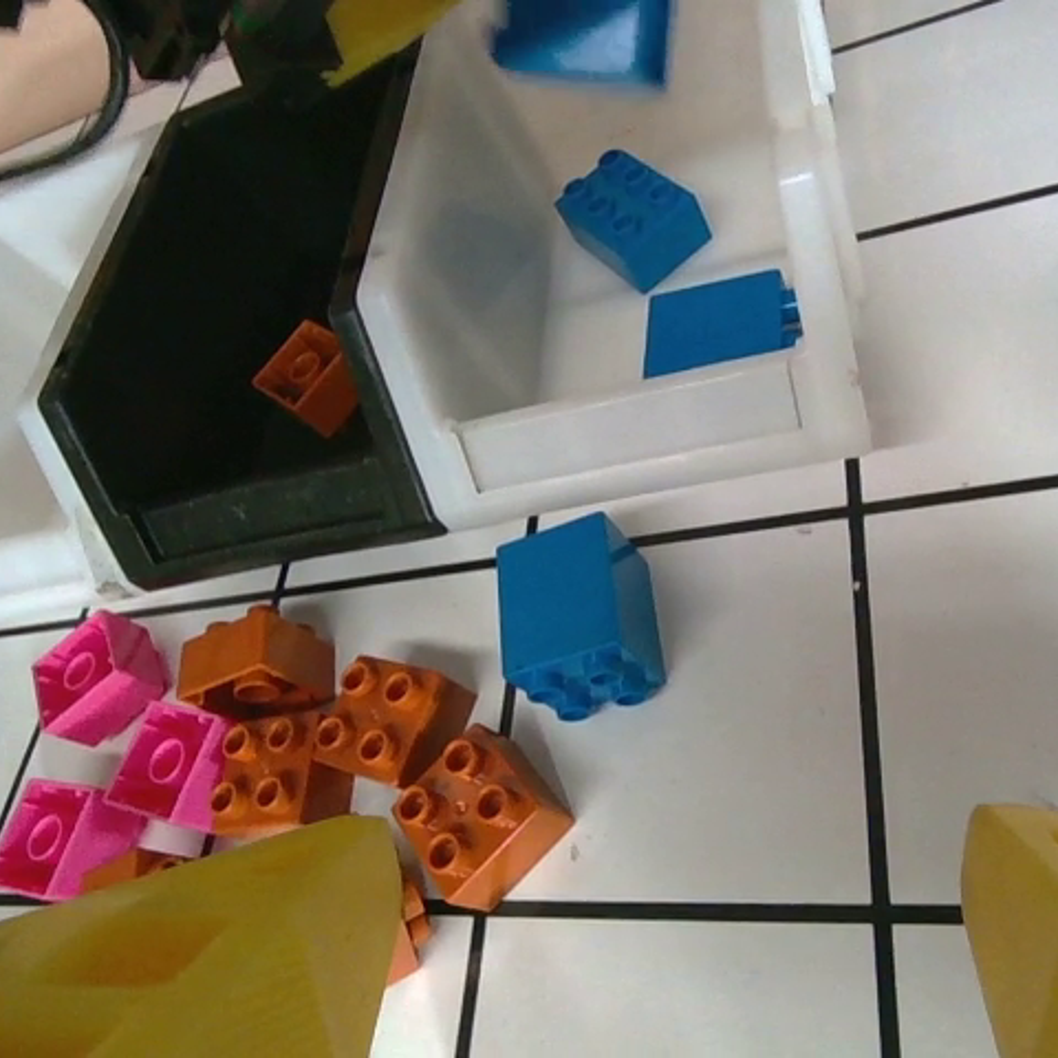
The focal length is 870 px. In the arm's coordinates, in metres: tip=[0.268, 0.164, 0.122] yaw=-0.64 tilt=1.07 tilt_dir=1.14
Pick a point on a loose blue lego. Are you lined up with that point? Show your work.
Loose blue lego: pixel (578, 613)
Spot straight below the gripper: (876, 967)
Error right in the image ≈ -0.054 m
Error up in the image ≈ 0.078 m
Image right, in the arm's axes = (cos(yaw), sin(yaw)) = (cos(-0.64), sin(-0.64)) = (0.802, -0.597)
Image up, in the arm's axes = (-sin(yaw), cos(yaw)) = (0.597, 0.802)
Move = error right × image right + error up × image up = -0.054 × (0.802, -0.597) + 0.078 × (0.597, 0.802) = (0.003, 0.095) m
New position = tip + move = (0.268, 0.164) + (0.003, 0.095) = (0.271, 0.259) m
Distance to move = √(0.003² + 0.095²) = 0.095 m
Lined up (within 0.02 m)? 0.095 ≥ 0.02, so no
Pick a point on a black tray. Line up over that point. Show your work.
Black tray: pixel (84, 362)
Spot straight below the gripper: (876, 967)
Error right in the image ≈ -0.206 m
Error up in the image ≈ 0.175 m
Image right, in the arm's axes = (cos(yaw), sin(yaw)) = (cos(-0.64), sin(-0.64)) = (0.802, -0.597)
Image up, in the arm's axes = (-sin(yaw), cos(yaw)) = (0.597, 0.802)
Move = error right × image right + error up × image up = -0.206 × (0.802, -0.597) + 0.175 × (0.597, 0.802) = (-0.061, 0.263) m
New position = tip + move = (0.268, 0.164) + (-0.061, 0.263) = (0.207, 0.427) m
Distance to move = √((-0.061)² + 0.263²) = 0.270 m
Lined up already (within 0.02 m)? 0.270 ≥ 0.02, so no
